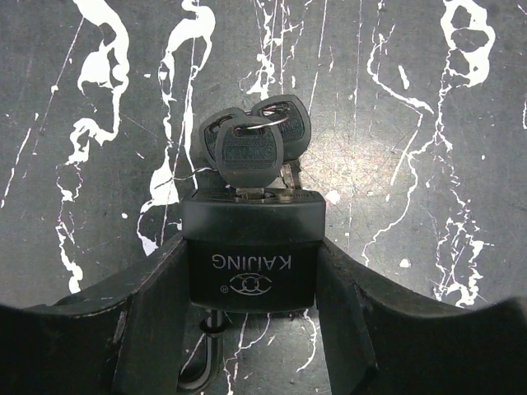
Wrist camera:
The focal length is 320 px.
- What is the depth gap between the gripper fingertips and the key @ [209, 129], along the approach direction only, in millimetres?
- The key @ [209, 129]: 27 millimetres.
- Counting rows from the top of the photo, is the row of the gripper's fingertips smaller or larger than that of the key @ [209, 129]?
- The row number is larger for the gripper's fingertips.
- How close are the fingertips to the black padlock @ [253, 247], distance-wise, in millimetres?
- That's about 28 millimetres.
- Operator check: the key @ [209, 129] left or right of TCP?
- Left, that's it.
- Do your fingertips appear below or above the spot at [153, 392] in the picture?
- The fingertips appear above the spot at [153, 392] in the picture.
